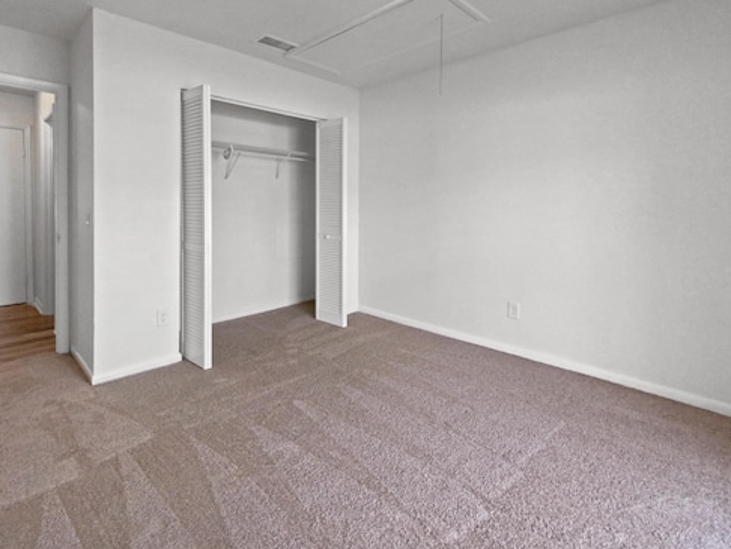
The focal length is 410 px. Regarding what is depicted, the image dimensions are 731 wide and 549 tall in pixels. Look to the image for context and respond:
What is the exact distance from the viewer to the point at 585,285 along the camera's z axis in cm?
322

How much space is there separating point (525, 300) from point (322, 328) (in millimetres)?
1898

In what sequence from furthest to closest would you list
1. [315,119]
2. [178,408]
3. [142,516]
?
[315,119], [178,408], [142,516]

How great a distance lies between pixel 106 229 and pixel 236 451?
179cm

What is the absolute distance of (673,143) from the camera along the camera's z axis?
108 inches

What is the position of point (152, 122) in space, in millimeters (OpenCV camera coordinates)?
(-1603, -1142, 2845)

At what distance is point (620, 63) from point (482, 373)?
2401mm

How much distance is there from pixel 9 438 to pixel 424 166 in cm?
372

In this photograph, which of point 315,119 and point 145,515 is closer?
point 145,515

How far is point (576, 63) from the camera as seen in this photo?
10.0ft

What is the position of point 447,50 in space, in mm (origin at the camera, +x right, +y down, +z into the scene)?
(694, -1933, 3416)

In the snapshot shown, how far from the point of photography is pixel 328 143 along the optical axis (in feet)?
13.5

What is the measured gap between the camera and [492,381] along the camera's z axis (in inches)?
121

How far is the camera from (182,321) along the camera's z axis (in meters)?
3.24

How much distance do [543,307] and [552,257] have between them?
1.34 ft

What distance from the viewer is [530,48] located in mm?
3258

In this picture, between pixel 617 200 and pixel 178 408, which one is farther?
pixel 617 200

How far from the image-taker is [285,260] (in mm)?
4931

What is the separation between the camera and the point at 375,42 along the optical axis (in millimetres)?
3211

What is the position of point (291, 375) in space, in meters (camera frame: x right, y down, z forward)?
(-0.56, 0.73, 3.03)

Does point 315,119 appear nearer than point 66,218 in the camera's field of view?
No

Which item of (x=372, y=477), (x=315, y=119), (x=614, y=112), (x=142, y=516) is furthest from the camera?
(x=315, y=119)

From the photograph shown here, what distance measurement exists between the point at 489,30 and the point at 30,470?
391 centimetres
